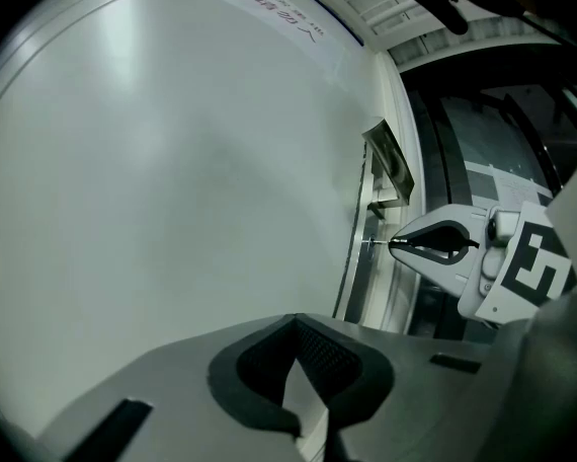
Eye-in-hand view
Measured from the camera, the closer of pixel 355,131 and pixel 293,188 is pixel 293,188.
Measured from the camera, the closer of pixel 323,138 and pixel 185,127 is pixel 185,127.
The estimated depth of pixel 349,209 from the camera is 186 mm.
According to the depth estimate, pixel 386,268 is 207 mm from the camera.
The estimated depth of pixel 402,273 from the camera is 212 mm.
